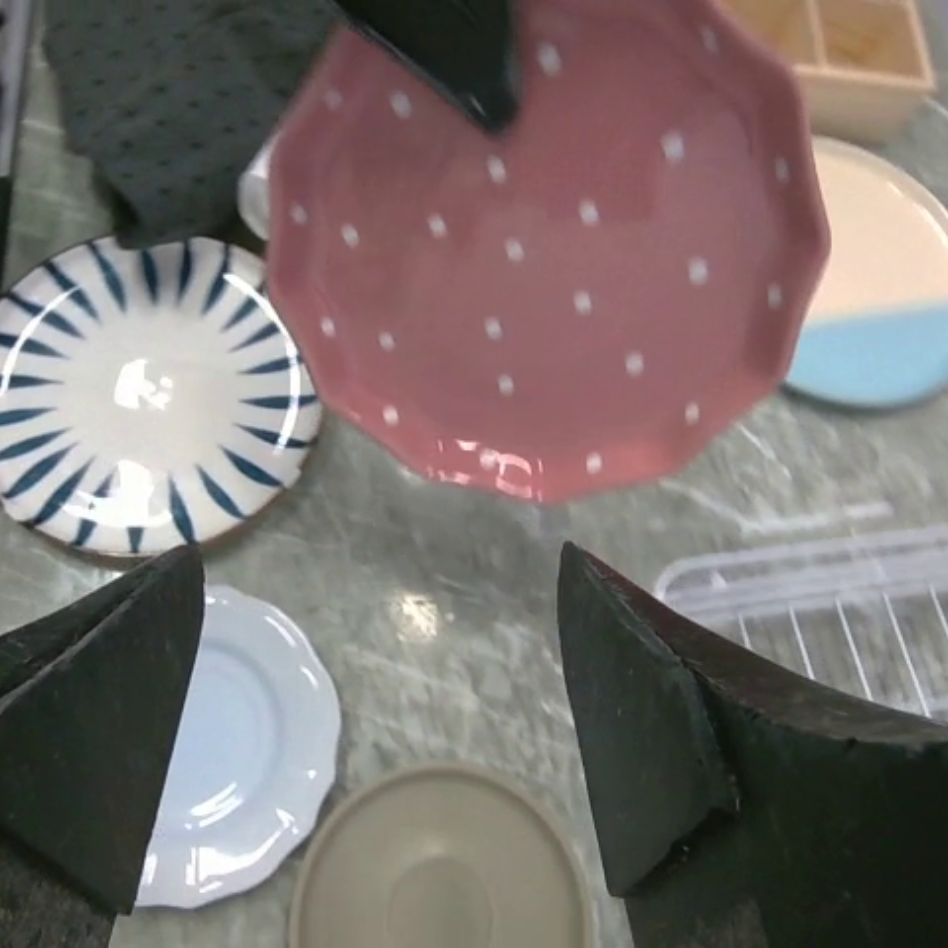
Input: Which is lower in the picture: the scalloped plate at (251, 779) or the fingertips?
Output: the scalloped plate at (251, 779)
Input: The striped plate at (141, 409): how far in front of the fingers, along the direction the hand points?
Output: approximately 22.6cm
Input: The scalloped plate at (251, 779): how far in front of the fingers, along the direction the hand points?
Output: approximately 4.5cm
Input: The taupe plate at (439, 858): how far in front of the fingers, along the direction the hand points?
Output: approximately 1.6cm
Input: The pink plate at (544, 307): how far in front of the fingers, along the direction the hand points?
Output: approximately 16.2cm
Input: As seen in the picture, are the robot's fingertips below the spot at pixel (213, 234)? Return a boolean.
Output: true
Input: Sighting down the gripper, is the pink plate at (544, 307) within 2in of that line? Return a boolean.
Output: false
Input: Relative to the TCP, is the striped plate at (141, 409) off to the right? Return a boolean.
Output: false
